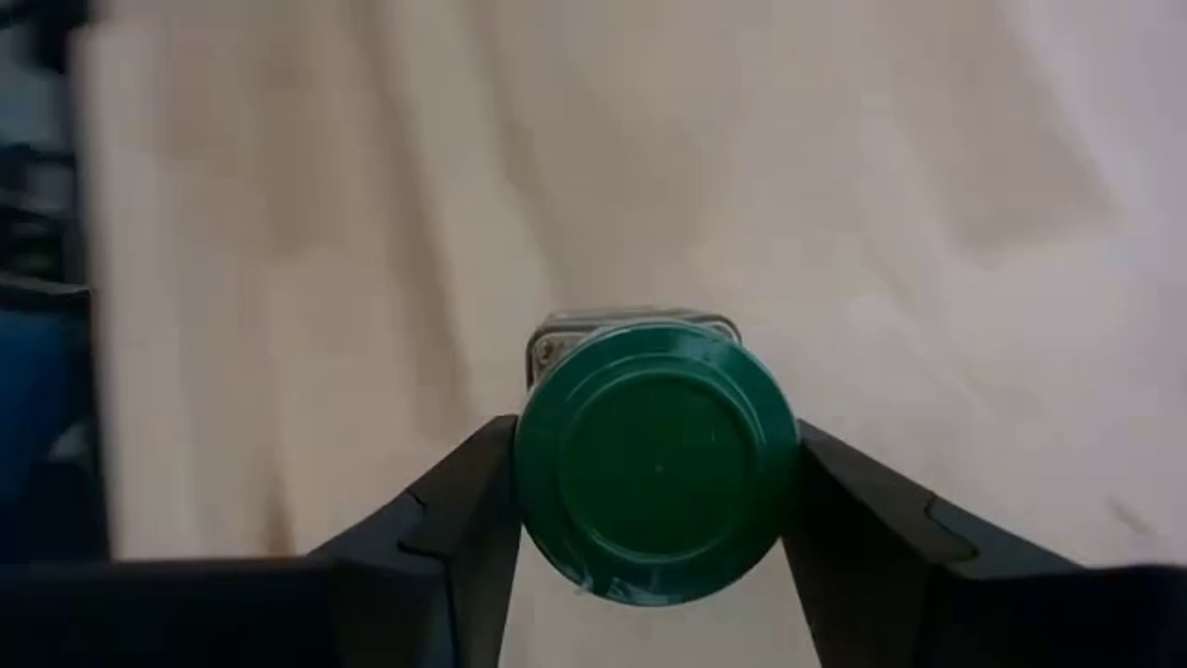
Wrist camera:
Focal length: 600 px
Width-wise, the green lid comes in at 41 millimeters.
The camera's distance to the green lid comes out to 88 millimeters.
